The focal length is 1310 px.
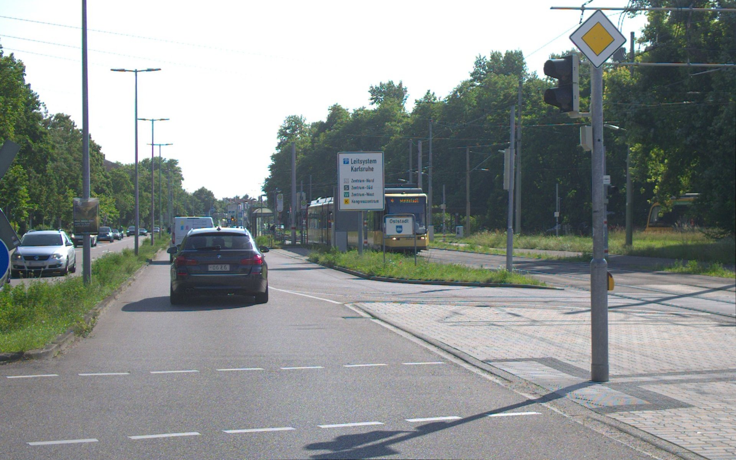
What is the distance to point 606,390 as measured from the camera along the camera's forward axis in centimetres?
1191

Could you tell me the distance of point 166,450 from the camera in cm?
858

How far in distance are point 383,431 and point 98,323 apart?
30.3 ft

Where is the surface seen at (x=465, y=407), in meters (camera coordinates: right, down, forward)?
(0.81, 1.47, 10.65)

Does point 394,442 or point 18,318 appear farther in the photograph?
point 18,318

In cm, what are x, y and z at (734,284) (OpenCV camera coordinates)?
(920, 146, 3277)

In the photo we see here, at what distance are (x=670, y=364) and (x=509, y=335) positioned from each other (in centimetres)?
367

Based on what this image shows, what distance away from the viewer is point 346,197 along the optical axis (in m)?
53.9

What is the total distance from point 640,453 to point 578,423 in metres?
1.34

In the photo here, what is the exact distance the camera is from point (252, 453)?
853cm

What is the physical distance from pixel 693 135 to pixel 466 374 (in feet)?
160

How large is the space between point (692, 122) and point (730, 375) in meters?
48.4

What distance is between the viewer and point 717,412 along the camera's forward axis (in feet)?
34.7

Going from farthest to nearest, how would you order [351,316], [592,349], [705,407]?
[351,316]
[592,349]
[705,407]

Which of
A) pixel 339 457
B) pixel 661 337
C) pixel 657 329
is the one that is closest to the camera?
pixel 339 457

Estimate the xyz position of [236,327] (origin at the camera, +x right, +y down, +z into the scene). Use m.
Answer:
(-1.88, 1.47, 19.08)

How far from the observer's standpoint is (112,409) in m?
10.5

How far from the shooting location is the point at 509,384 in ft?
40.9

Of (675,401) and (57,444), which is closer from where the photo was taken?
(57,444)

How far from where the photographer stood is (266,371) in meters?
13.3

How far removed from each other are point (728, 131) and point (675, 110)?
276cm

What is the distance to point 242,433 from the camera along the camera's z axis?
934 centimetres

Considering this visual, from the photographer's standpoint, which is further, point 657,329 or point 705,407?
point 657,329
